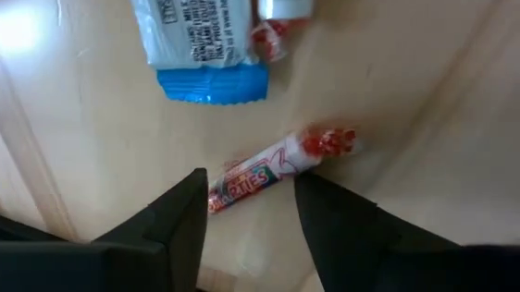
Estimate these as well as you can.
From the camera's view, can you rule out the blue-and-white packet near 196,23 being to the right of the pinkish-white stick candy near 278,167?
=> yes
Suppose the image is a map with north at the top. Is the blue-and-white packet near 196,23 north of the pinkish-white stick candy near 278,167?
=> yes
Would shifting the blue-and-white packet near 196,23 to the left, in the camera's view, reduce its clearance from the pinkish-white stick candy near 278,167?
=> no
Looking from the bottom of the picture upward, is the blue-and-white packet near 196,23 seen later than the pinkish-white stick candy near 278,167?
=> yes
